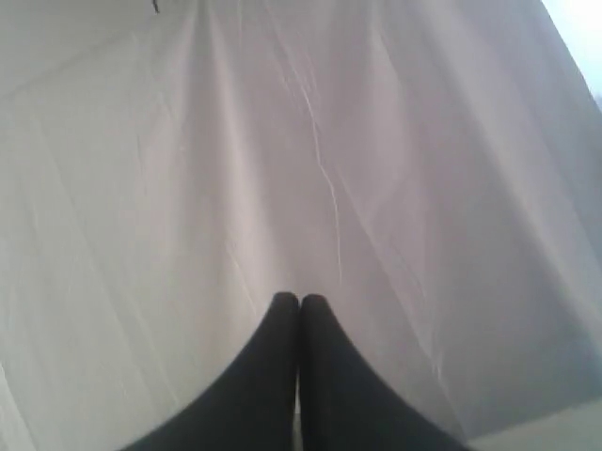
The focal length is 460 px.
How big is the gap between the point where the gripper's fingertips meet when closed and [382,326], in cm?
61.1

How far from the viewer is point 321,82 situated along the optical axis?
742 mm

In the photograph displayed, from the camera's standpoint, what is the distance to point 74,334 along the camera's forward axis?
76.9 cm

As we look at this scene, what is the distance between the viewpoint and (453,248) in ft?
2.267

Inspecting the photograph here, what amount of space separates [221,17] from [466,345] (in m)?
0.643

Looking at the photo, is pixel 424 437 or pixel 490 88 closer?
pixel 424 437

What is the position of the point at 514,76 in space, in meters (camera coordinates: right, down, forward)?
(0.318, -0.191, 0.692)

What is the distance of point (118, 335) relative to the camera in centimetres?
75.7

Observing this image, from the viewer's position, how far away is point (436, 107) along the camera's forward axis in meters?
0.710

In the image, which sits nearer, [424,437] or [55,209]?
[424,437]

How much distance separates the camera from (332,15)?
0.746m

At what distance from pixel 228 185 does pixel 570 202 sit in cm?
50.9

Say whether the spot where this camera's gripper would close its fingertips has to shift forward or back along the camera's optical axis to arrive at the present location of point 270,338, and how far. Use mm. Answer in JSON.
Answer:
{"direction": "back", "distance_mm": 25}

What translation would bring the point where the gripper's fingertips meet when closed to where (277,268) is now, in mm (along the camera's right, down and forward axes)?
(-34, 67, 605)

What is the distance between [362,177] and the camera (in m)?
0.720

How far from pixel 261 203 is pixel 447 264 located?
0.298m

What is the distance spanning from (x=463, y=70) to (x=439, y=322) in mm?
378

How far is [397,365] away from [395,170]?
0.292 meters

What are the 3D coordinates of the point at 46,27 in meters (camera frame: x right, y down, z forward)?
(-0.443, -0.312, 0.820)

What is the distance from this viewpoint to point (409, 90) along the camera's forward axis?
2.356ft

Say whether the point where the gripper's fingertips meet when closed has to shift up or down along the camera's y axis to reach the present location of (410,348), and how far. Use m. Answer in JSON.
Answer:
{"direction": "down", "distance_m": 0.180}

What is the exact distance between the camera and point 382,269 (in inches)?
27.75

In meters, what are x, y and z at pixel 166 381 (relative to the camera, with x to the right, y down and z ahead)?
(-0.211, 0.278, 0.736)

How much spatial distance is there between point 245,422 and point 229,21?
790 mm
